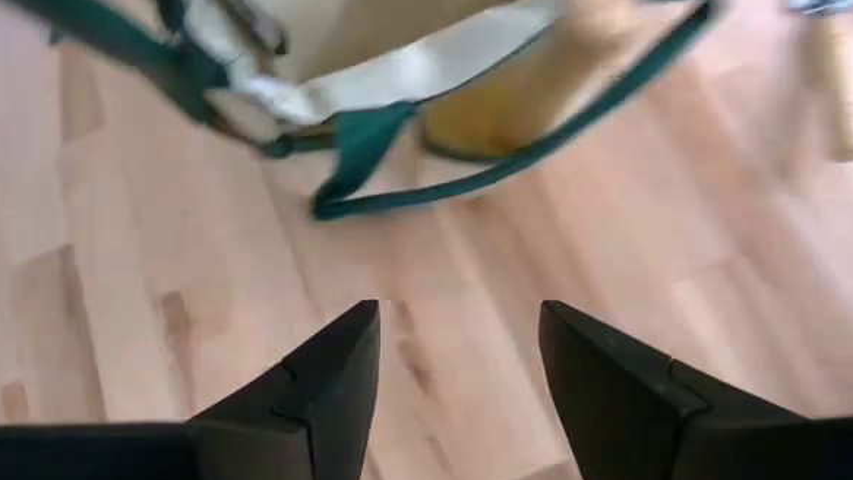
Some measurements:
the move, not forward, that aims the claw at the wooden tool handle seen at column 839, row 32? In centimeters, please. No need to be exact. Spell it out.
Answer:
twenty-three centimetres right, then seven centimetres up
In the wrist camera's image, what's the vertical gap between the bag seen at column 307, row 59 and the gripper's pointing direction? In centimeters, please. No need to be exact. Spell it out.
Answer:
six centimetres up
Estimate how far the bag seen at column 307, row 59 sits to the left or right of the gripper tips. In centimeters, please. No need to be exact. Spell it out.
Answer:
seven centimetres left
What's the approach distance from the fingertips to the bag seen at column 307, row 59? In centimeters, please. No need to be exact. Spell it out.
Answer:
seventeen centimetres
